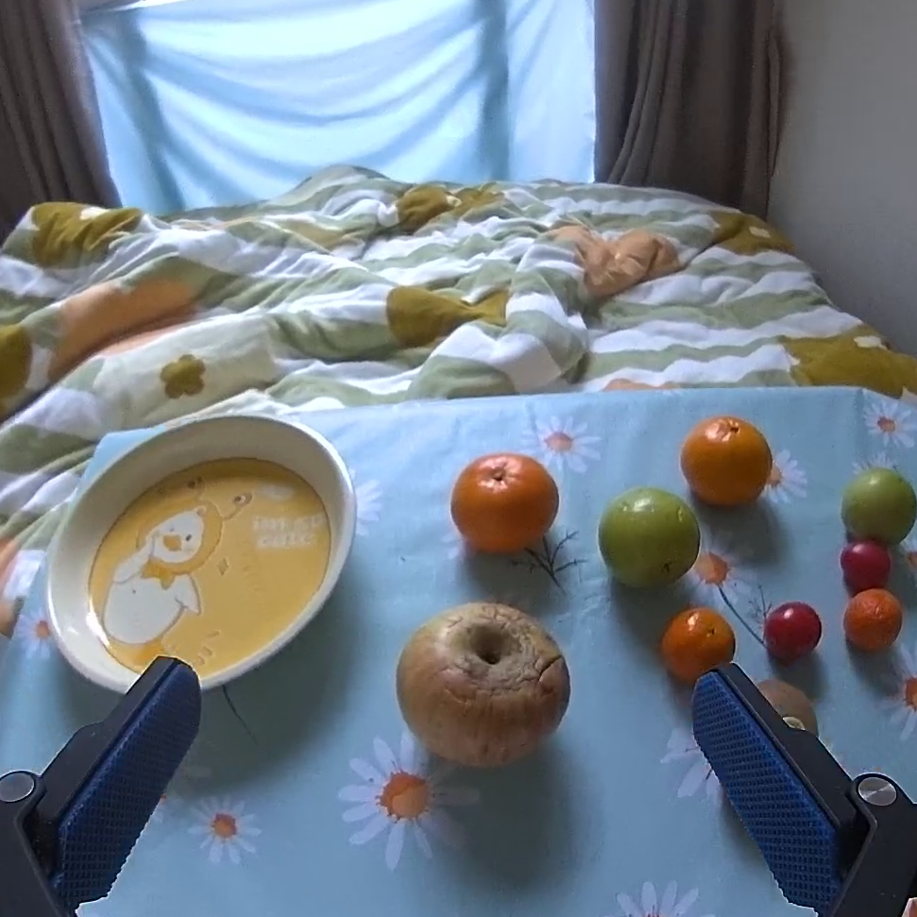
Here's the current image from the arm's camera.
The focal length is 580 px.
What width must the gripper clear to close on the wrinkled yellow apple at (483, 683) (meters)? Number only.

0.069

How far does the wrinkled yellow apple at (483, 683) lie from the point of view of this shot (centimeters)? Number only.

21.2

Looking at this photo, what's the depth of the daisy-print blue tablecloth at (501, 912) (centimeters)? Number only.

20.0

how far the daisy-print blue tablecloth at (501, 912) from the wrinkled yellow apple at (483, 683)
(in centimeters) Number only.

10.7

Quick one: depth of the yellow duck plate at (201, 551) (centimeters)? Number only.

33.0

